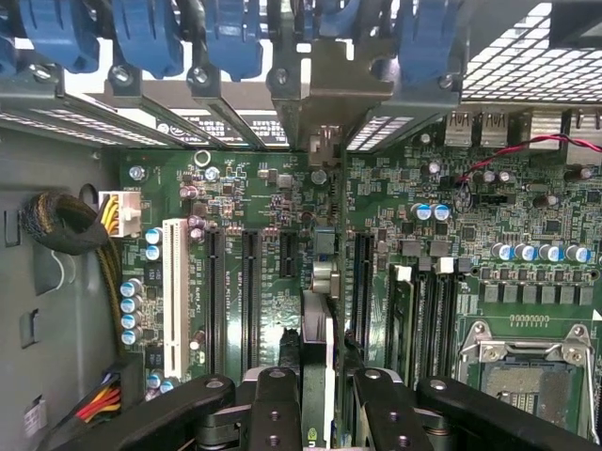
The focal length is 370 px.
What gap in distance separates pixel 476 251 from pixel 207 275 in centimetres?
14.9

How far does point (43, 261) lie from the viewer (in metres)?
0.16

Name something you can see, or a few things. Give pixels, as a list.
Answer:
- gpu [316, 323]

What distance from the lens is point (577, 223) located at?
7.89 inches

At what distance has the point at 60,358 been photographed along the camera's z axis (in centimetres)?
17.0

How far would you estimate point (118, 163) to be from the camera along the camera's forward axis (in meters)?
0.21

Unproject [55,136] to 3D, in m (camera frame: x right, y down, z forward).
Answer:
(-0.102, -0.039, 0.154)

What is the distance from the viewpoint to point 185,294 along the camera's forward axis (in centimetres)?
20.3

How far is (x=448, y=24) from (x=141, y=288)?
19.3 centimetres

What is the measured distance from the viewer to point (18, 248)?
144 mm

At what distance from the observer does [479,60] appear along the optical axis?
0.12m

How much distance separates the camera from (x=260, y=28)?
0.269 feet

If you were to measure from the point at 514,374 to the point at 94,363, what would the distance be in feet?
0.76

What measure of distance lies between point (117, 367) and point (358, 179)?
16.4cm

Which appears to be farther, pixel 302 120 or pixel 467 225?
pixel 467 225

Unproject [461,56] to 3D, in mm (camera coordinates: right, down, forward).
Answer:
(39, -42, 90)

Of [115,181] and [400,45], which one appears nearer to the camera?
[400,45]

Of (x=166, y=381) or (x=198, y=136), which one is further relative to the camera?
(x=166, y=381)
